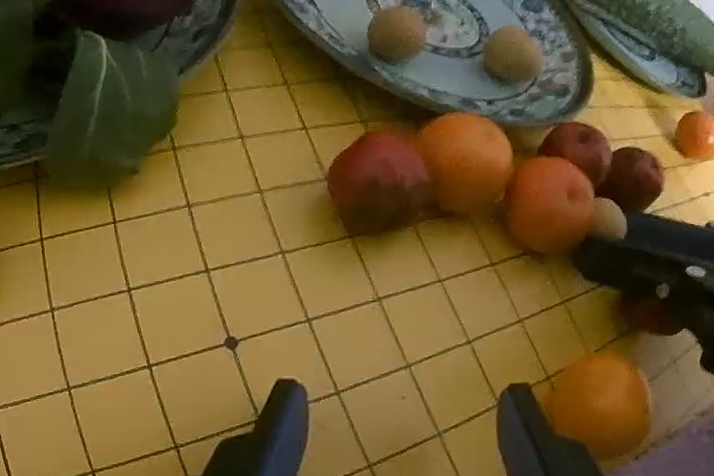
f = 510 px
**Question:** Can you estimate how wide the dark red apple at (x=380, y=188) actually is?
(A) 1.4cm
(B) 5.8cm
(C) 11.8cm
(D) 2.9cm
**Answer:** D

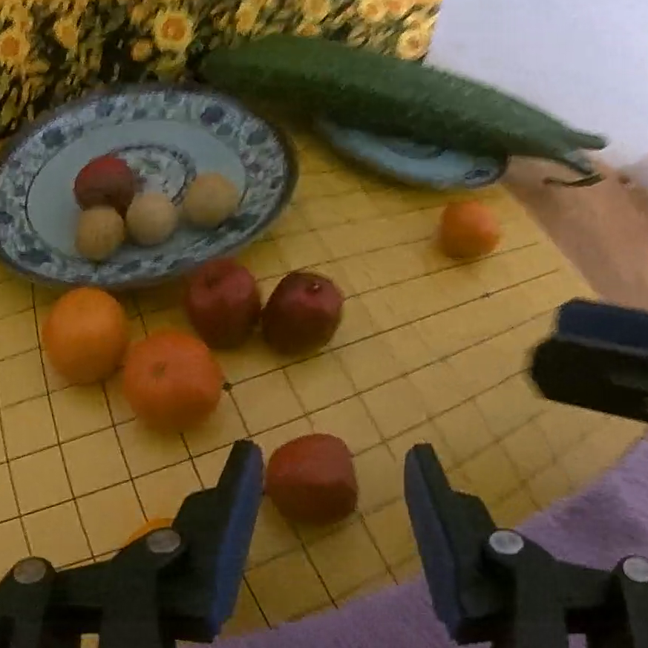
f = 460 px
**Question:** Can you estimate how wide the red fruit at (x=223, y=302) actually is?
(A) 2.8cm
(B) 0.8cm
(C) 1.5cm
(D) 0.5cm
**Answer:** A

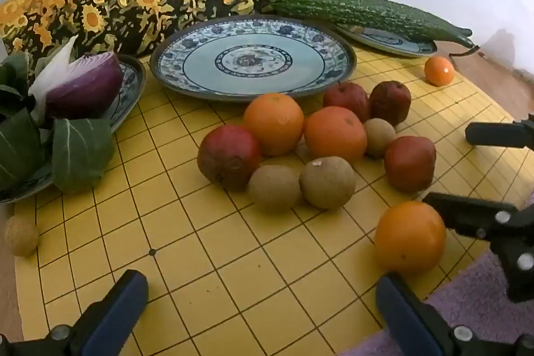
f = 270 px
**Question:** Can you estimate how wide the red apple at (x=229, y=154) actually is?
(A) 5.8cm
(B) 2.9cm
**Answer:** B

